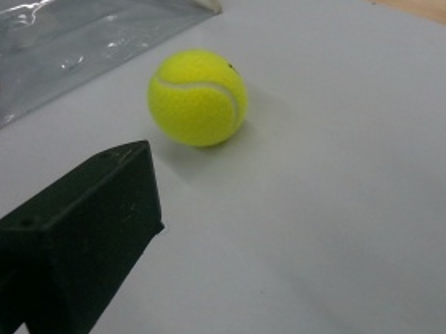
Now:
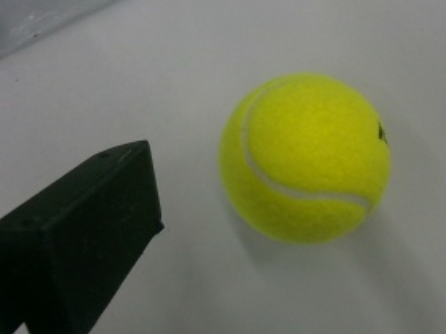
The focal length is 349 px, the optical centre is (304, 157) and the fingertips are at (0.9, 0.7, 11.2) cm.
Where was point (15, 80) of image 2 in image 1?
[10, 141]
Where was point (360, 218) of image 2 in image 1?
[227, 101]
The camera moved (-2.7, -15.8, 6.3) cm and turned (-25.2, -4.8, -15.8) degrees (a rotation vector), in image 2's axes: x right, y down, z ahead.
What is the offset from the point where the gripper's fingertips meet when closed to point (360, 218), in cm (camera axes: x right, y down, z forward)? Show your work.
In image 1: (227, 101)
Lens distortion: small
Without the rotation = (227, 101) rotated by (25.2, 4.8, 15.8) degrees = (290, -97)
Parallax in y = -97 − 218 = -315 px
Pixels from centre = -97 − 157 = -254 px
Depth = (focal length × move down − pixels from centre × move ahead) ÷ parallax = (349 × (-15.8) − (-254) × 6.3) ÷ (-315) = (-5514.2 − (-1600.2)) ÷ (-315) = -3914 ÷ (-315) = 12.4 cm
Right of the camera = (x − centre x) × depth ÷ focal length = (360 − 304) × 12.4 ÷ 349 = 2.0 cm
Down from the camera = (y − centre y) × depth ÷ focal length = (218 − 157) × 12.4 ÷ 349 = 2.2 cm
From the fingertips = (right, down, depth) − fingertips = (2.0, 2.2, 12.4) − (0.9, 0.7, 11.2) = (1.1, 1.5, 1.2) cm
Between the fingers? maybe
